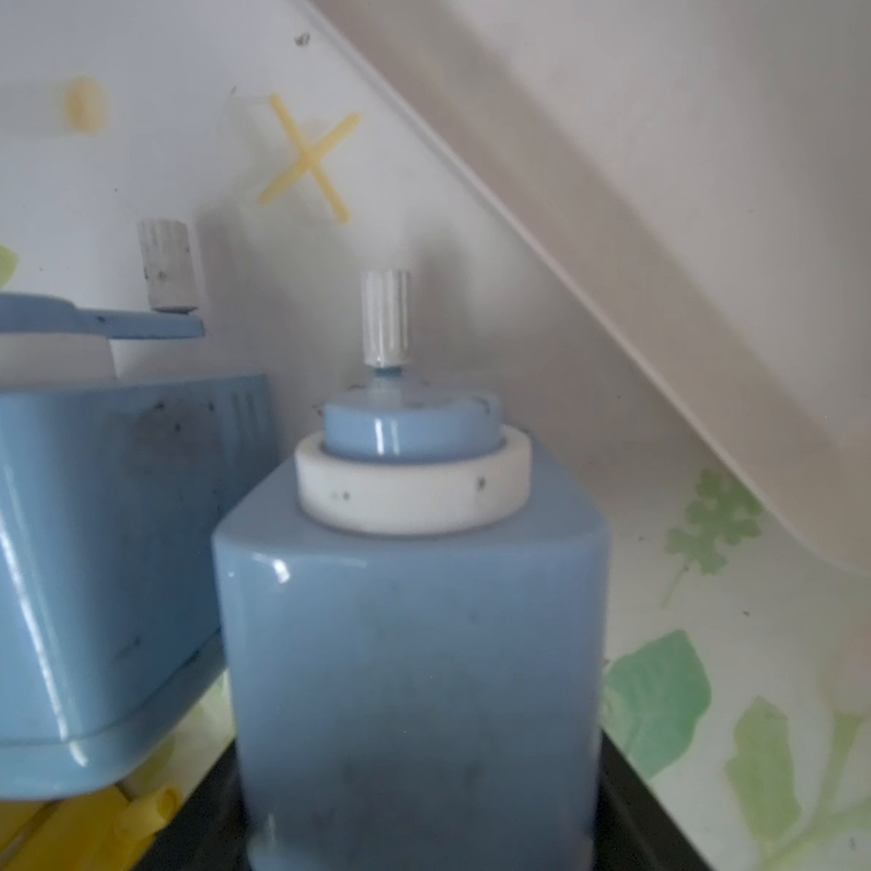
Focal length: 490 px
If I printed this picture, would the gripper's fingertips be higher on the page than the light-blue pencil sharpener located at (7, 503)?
No.
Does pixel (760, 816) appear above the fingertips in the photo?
No.
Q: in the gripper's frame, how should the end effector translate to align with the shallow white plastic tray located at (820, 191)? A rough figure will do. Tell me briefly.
9 centimetres right and 9 centimetres up.
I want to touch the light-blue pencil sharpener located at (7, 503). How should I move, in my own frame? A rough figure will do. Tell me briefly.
Move 6 centimetres left, 5 centimetres up and 1 centimetre back.
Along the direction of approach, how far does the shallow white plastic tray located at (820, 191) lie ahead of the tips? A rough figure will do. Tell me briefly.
Still 6 centimetres.
